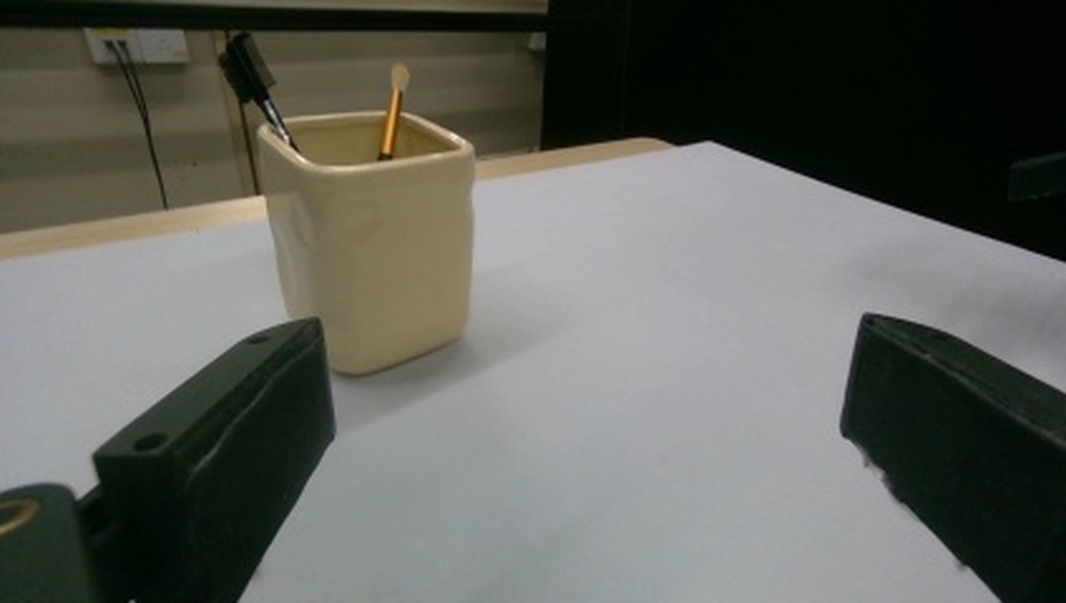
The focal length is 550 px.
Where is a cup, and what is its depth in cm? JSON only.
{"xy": [368, 239], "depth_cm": 23.1}
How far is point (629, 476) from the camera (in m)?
0.237
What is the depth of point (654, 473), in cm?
24.0
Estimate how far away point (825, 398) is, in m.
0.295
